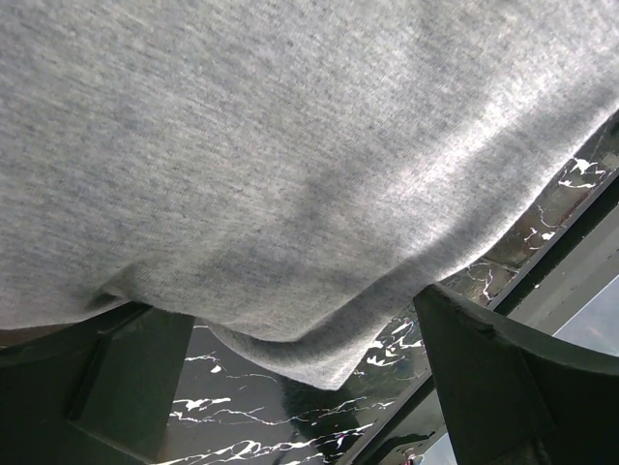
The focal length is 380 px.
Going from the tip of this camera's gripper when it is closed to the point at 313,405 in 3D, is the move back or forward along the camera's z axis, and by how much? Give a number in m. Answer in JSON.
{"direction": "forward", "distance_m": 0.128}

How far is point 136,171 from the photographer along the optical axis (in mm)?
87

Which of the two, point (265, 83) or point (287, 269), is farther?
point (287, 269)

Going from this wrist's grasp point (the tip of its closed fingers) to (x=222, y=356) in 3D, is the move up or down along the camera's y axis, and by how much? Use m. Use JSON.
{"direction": "down", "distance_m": 0.044}

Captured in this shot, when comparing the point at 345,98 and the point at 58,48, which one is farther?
the point at 345,98

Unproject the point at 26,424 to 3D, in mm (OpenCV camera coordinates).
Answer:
(-46, 31, 61)

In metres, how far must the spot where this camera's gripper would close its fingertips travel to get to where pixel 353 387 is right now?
0.169

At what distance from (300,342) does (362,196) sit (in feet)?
0.213

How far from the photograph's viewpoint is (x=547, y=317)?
35.9cm

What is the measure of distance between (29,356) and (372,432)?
371 millimetres

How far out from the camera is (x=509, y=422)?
80 mm

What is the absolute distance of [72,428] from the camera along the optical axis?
7.0cm

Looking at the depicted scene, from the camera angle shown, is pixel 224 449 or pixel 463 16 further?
pixel 224 449

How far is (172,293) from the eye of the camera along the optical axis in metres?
0.109

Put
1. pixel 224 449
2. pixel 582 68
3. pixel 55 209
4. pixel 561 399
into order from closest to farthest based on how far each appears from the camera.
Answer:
pixel 561 399
pixel 55 209
pixel 582 68
pixel 224 449

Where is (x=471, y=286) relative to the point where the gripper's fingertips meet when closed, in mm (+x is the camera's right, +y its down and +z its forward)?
(114, 16, 113)

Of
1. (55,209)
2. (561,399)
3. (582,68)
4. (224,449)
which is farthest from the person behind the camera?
(224,449)

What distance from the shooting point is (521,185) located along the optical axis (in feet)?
0.403

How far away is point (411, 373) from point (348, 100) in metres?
0.277

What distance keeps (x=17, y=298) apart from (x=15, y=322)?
11 mm

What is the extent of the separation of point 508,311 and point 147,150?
0.322 meters

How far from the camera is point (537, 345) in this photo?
81 mm

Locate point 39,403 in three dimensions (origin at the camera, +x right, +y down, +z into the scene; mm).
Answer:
(-45, 28, 61)

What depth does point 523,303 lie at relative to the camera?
0.317 metres

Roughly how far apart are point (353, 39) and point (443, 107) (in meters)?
0.032

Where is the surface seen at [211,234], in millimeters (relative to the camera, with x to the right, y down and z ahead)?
(-27, 0, 102)

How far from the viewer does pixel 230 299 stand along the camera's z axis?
0.379 feet
